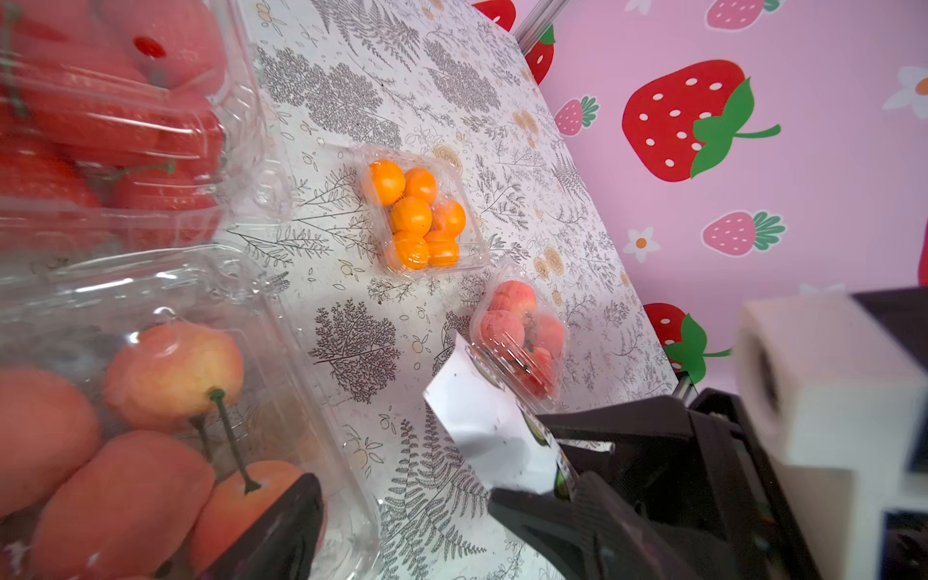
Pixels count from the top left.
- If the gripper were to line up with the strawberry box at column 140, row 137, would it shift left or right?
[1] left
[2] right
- [1] left
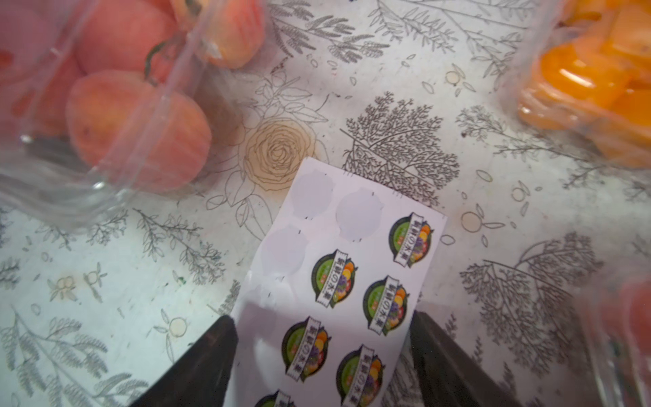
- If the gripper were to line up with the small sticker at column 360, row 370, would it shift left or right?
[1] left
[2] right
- [2] right
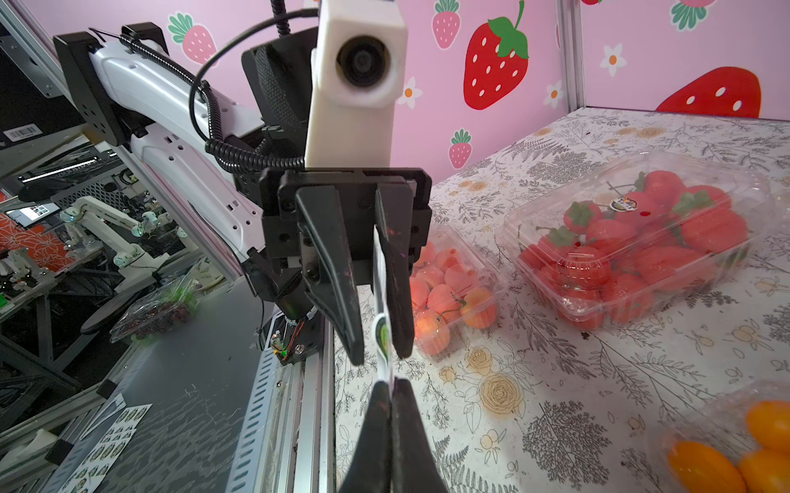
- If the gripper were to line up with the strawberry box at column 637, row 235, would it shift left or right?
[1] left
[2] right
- [2] right
